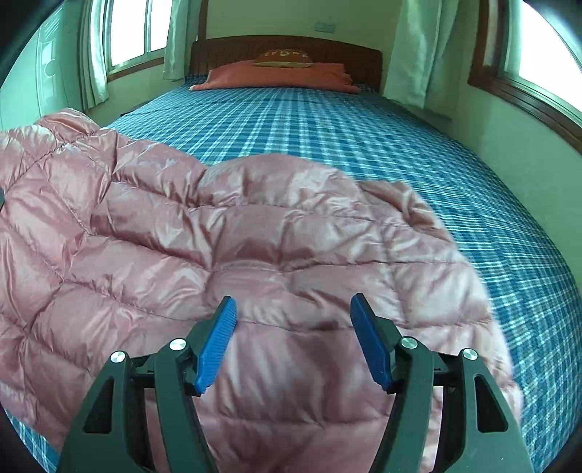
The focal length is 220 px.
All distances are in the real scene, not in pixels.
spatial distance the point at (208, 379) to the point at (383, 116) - 866 mm
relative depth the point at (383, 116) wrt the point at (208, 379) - 602 mm
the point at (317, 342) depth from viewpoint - 125 mm
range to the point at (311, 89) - 971 mm
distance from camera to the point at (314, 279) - 164 mm
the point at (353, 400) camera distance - 99 mm
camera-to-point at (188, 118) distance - 511 mm
